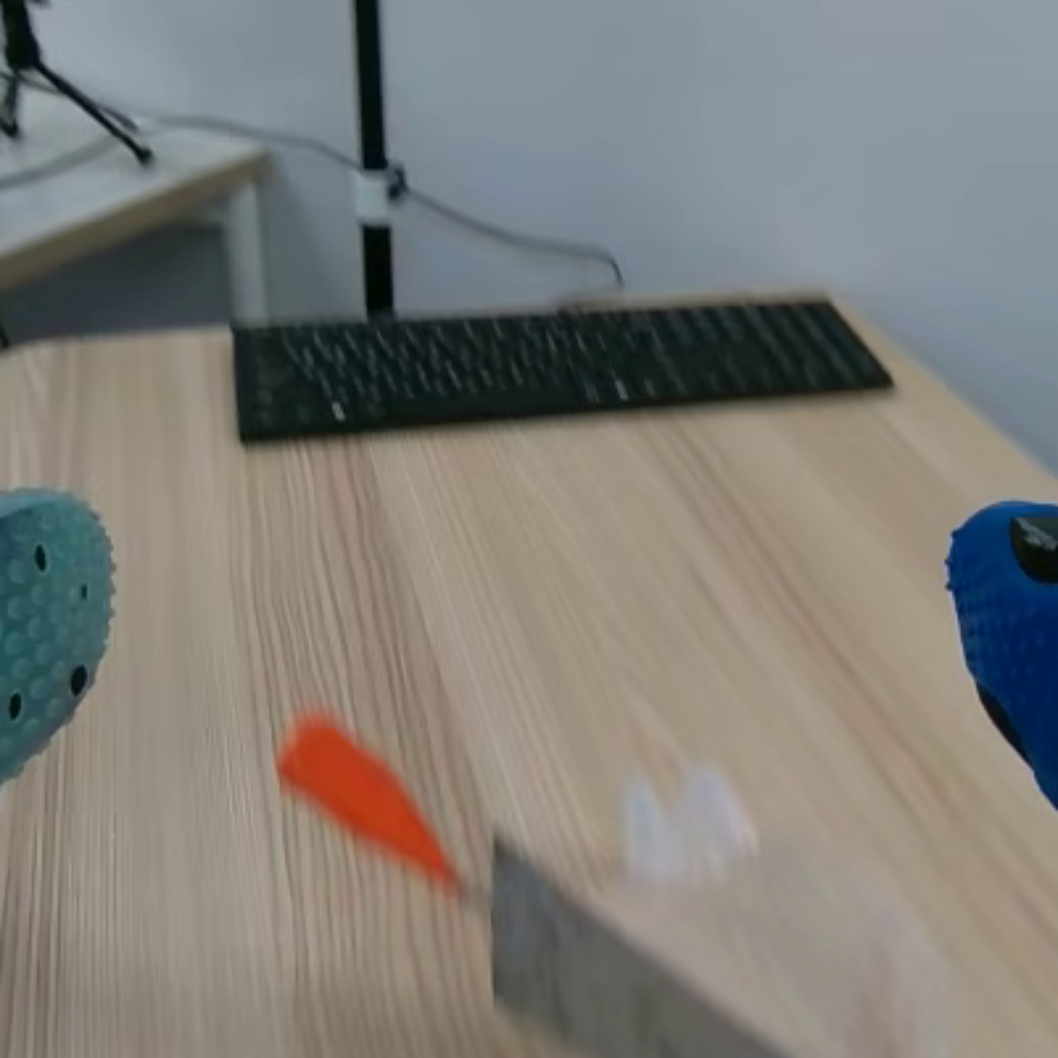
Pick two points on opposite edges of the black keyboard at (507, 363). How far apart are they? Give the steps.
Physical size ≈ 40.6 cm
Opposite edges: (235, 386), (853, 334)
Size in pixels = √((853 - 235)² + (386 - 334)²) = 620 px
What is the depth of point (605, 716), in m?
0.44
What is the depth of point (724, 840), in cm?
37.4
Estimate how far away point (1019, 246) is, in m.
0.73
